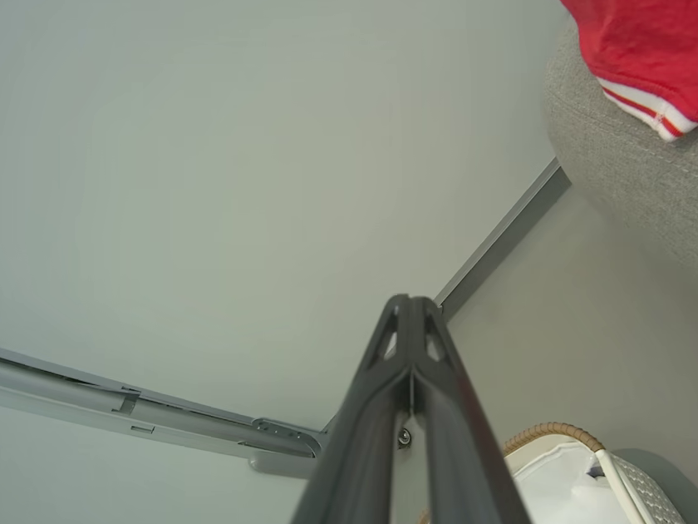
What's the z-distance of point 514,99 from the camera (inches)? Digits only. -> 23.4
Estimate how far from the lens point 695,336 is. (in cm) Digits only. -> 41.7
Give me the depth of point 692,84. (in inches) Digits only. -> 6.7
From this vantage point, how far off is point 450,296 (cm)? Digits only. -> 87.0
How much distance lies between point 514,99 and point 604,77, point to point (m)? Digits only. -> 0.412
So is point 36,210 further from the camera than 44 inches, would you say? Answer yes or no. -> no
